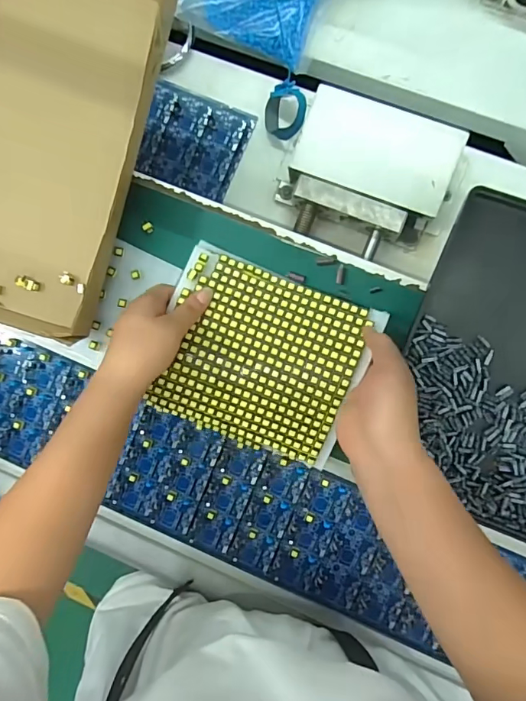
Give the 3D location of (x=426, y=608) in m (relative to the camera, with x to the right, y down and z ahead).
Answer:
(0.120, 0.189, 0.328)

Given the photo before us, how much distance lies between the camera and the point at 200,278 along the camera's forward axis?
441 millimetres

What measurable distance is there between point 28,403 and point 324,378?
0.345 m

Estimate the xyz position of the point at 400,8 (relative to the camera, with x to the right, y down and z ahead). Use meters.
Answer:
(0.168, -0.421, 0.550)

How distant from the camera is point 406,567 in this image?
33.1 cm

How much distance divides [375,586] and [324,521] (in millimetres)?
87

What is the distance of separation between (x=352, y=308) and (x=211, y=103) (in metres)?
0.350

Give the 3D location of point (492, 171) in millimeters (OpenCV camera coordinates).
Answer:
(287, -224, 561)

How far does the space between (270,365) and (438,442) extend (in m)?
0.180

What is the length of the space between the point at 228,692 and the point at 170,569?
0.824 feet

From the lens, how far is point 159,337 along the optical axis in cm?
38.9

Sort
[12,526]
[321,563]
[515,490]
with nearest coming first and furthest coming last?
[12,526] < [515,490] < [321,563]

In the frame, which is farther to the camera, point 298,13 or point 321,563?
point 298,13

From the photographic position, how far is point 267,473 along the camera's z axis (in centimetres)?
49.2

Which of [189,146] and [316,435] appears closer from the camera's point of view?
[316,435]

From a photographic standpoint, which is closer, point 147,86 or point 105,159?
point 147,86

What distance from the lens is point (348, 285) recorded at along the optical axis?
0.471 m

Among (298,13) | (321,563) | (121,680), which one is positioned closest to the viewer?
(121,680)

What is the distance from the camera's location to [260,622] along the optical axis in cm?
41.7

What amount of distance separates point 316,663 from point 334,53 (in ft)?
2.176

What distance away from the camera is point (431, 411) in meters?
0.435

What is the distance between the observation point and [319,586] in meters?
0.488

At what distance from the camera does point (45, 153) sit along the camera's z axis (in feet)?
1.613
